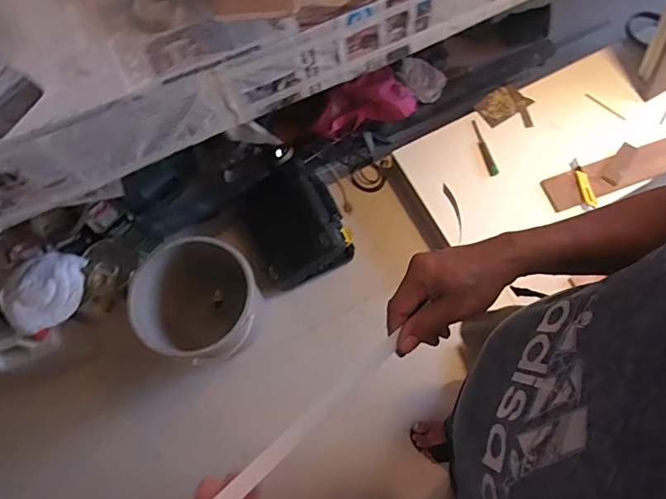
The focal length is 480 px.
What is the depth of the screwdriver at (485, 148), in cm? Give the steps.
Edge pixels: (472, 121), (496, 176)
Real size across the line of sight ≈ 19.5 cm
Size in the image = √((496 − 472)² + (176 − 121)²) = 60 px
Distance = focal length × real size / size in the image = 480 × 19.5 / 60 = 156.0 cm
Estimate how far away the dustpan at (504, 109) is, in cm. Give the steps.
Edge pixels: (477, 103), (533, 103)
Real size across the line of sight ≈ 18.9 cm
Size in the image = 533 − 477 = 56 px
Distance = focal length × real size / size in the image = 480 × 18.9 / 56 = 162.0 cm
